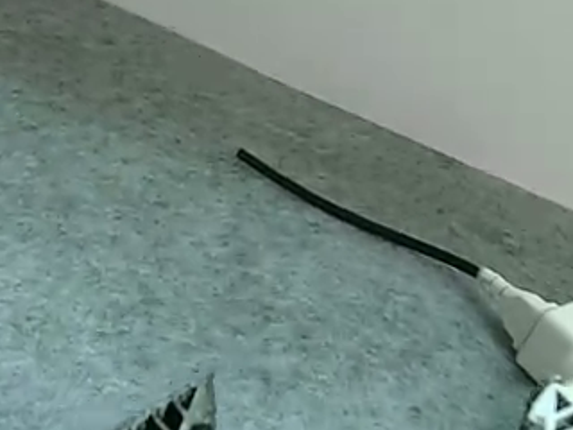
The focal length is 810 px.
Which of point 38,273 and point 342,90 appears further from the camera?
point 342,90

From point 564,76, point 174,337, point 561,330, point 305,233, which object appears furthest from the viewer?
point 564,76

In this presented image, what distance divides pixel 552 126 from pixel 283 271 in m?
0.192

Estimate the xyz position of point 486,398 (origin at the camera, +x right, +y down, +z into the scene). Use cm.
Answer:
(7.7, 7.0, 30.8)

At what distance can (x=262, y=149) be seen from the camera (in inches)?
15.84

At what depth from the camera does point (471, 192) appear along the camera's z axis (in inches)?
17.13

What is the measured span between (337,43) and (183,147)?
4.79 inches

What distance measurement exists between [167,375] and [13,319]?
0.055 m

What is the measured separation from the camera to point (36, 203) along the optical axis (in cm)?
31.7

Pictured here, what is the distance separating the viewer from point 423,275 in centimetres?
36.1

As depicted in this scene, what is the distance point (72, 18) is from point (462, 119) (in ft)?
0.722

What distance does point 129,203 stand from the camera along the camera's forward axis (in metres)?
0.335

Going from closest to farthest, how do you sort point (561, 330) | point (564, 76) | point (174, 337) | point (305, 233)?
point (174, 337)
point (561, 330)
point (305, 233)
point (564, 76)

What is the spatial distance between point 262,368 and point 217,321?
0.026 meters

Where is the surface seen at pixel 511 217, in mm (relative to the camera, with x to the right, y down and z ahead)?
(117, 2, 427)

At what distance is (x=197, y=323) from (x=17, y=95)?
0.153 m

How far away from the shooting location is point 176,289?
0.993 ft

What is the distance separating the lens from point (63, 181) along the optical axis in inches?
13.10

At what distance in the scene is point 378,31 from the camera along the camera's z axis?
0.445 metres

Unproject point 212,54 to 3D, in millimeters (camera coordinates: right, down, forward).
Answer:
(-43, -91, 469)

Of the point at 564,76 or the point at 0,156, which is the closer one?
the point at 0,156

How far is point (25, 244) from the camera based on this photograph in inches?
11.67

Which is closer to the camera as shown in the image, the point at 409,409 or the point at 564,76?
the point at 409,409
